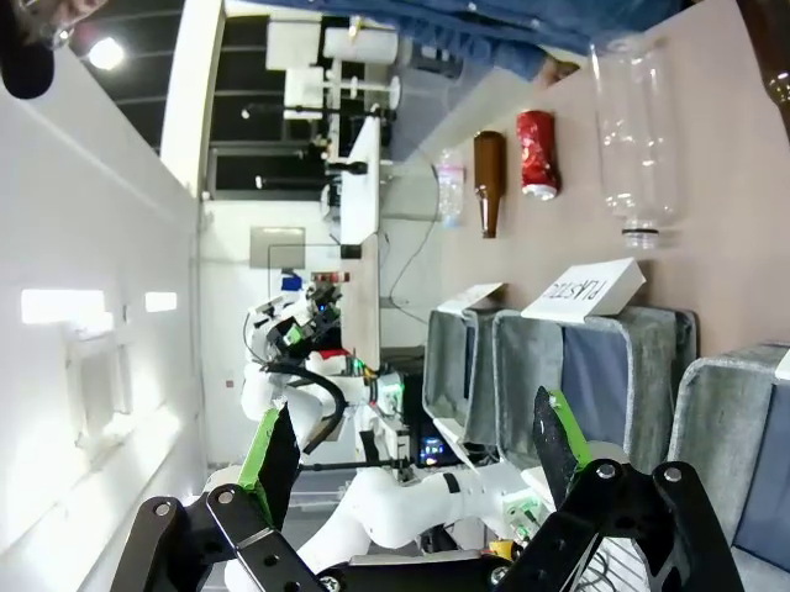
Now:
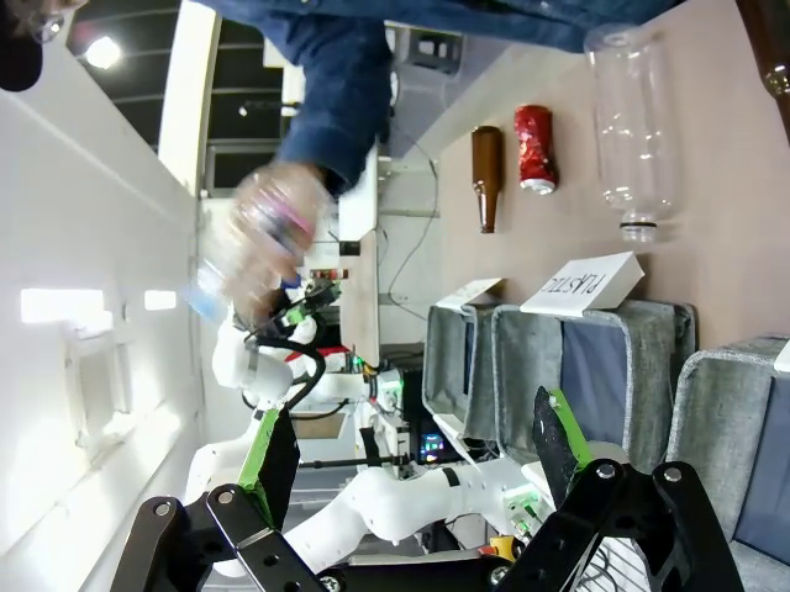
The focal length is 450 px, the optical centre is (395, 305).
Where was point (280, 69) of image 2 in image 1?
[283, 72]
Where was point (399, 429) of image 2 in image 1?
[399, 433]
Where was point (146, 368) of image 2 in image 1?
[146, 369]
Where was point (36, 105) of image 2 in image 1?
[39, 106]
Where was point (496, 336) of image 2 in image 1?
[497, 341]
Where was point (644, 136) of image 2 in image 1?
[647, 142]
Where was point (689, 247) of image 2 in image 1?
[690, 253]
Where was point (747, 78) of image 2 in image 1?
[750, 83]
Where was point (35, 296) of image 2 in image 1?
[35, 297]
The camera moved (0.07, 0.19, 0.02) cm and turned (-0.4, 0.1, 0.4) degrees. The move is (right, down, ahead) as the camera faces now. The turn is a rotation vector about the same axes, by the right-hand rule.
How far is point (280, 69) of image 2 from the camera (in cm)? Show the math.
Match in image 1: (283, 72)
Lens distortion: too large to triangulate
Depth by eye ≈ 571.7 cm
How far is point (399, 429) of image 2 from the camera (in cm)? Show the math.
Match in image 1: (399, 433)
Lens distortion: small
With the camera's turn undone = (399, 433) rotated by (0.4, -0.1, -0.4) degrees = (399, 430)
Parallax in y = 430 − 429 = 1 px, too small to triangulate
Depth by eye ≈ 195.0 cm
